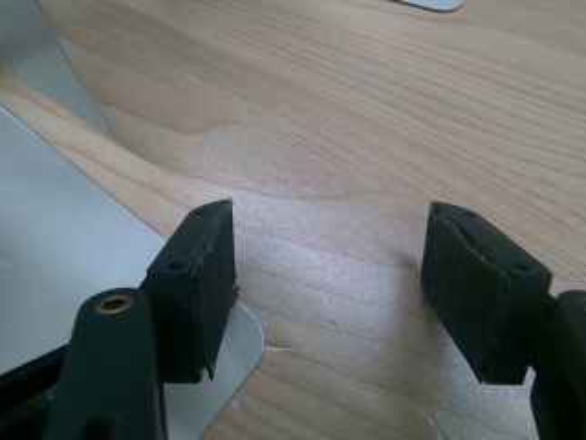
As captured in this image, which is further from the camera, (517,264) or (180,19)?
(180,19)

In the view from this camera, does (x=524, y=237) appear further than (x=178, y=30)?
No

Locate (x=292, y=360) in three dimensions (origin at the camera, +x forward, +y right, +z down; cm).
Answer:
(9.9, 0.0, 3.5)

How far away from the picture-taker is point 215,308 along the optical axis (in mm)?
77

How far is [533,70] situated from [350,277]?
0.11 metres

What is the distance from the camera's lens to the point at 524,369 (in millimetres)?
70

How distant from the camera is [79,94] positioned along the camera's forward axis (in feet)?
0.47

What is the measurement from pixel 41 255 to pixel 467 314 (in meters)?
0.11

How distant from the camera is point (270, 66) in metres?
0.15

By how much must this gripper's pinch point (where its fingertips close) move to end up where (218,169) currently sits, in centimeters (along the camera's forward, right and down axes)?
(1.4, -3.4, -2.2)

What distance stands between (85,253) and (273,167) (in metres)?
0.06

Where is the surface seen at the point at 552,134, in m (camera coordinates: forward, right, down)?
(0.134, 0.089, -0.029)

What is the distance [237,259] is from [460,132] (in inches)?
3.39

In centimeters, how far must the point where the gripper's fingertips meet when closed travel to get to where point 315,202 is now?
1.5

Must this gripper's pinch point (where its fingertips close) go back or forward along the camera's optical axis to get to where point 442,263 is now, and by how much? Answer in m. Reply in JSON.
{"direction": "back", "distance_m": 0.027}

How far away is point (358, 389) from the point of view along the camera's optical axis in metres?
0.10

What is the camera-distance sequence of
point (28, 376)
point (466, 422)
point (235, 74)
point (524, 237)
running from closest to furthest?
1. point (28, 376)
2. point (466, 422)
3. point (524, 237)
4. point (235, 74)

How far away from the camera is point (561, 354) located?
0.196ft

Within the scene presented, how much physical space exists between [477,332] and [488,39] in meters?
0.14

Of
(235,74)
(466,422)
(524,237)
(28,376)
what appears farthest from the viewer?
(235,74)

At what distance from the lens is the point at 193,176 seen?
0.12m

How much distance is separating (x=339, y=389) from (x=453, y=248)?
0.04m

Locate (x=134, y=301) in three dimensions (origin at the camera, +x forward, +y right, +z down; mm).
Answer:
(66, -26, 13)

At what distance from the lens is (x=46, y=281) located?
0.11 m

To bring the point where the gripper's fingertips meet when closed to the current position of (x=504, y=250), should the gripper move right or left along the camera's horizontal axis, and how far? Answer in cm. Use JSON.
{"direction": "right", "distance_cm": 2.8}

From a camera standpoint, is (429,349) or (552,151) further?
(552,151)

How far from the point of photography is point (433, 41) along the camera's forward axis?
0.16 m
